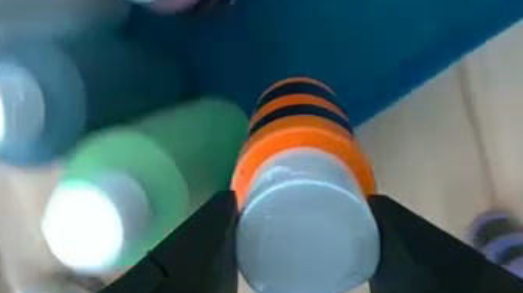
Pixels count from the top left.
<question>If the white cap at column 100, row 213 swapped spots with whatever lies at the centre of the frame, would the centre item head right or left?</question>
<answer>left</answer>
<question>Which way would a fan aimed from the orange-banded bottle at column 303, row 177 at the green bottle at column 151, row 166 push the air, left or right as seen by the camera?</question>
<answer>left</answer>
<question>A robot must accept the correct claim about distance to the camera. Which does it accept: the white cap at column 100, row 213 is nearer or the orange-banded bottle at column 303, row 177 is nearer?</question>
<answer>the orange-banded bottle is nearer</answer>
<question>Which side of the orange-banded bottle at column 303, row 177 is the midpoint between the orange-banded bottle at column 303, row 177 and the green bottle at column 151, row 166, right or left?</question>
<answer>left</answer>
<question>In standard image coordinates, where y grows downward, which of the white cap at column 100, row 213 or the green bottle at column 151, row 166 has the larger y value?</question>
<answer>the white cap</answer>
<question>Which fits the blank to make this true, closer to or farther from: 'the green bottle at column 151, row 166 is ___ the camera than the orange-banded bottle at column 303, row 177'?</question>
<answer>farther from</answer>
